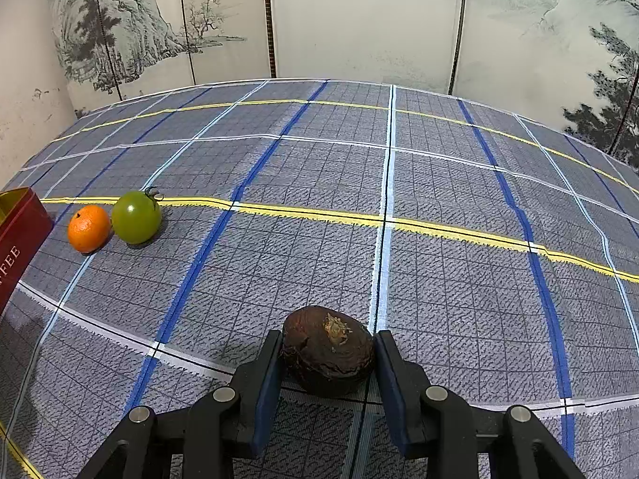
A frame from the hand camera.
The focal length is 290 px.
Suppose the lens is sharp at the distance of the painted folding screen. Is the dark brown wrinkled fruit at (x=327, y=350) blurry from being in front of the focus or behind the focus? Format: JSON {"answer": "in front of the focus"}
Lowering the maximum range of a depth filter until one of the painted folding screen or the dark brown wrinkled fruit at (x=327, y=350) is dropped, which goes first? Format: JSON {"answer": "the painted folding screen"}
